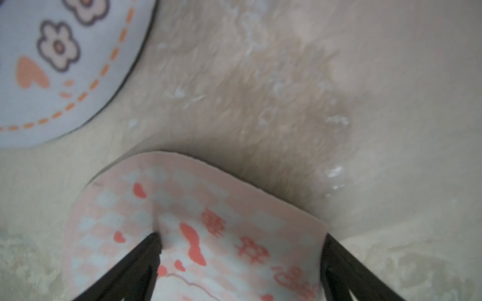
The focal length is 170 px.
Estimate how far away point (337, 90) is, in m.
0.072
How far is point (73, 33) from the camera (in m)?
0.066
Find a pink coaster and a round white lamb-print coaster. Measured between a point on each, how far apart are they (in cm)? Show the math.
Pink coaster: pixel (243, 243), depth ~ 8.3 cm
Round white lamb-print coaster: pixel (71, 44), depth ~ 6.7 cm
Offset in the image plane ~ 10.8 cm
Depth offset = 8.3 - 6.7 = 1.6 cm
Total distance = sqrt(offset in the image plane**2 + depth offset**2) = sqrt(10.8**2 + 1.6**2) = 10.9 cm
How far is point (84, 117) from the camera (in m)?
0.077
